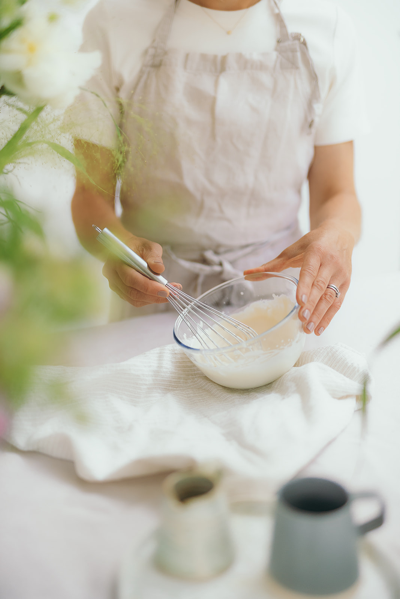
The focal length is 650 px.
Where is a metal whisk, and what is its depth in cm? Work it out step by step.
Position in the image: (185, 304)
Edge pixels: (92, 226), (241, 342)
Size in pixels = √((241 − 92)² + (342 − 226)²) = 189 px
Real size ≈ 25.5 cm
Depth = focal length × real size / size in pixels = 650 × 25.5 / 189 = 87.7 cm
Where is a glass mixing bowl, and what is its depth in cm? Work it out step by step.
Position in the image: (253, 350)
Edge pixels: (208, 377), (297, 280)
Size in pixels = √((297 − 208)² + (377 − 280)²) = 132 px
Real size ≈ 15.7 cm
Depth = focal length × real size / size in pixels = 650 × 15.7 / 132 = 77.3 cm
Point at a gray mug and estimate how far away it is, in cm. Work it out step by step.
Position in the image: (317, 537)
Edge pixels: (309, 593), (325, 479)
Size in pixels = √((325 − 309)² + (593 − 479)²) = 115 px
Real size ≈ 8.9 cm
Depth = focal length × real size / size in pixels = 650 × 8.9 / 115 = 50.3 cm
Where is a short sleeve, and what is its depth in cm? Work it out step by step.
Position in the image: (343, 89)
Edge pixels: (340, 142), (347, 15)
Size in pixels = √((347 − 340)² + (142 − 15)²) = 127 px
Real size ≈ 22.4 cm
Depth = focal length × real size / size in pixels = 650 × 22.4 / 127 = 114.6 cm
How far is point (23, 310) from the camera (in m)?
0.495
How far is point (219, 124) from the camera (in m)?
1.107
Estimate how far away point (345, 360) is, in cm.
79.2
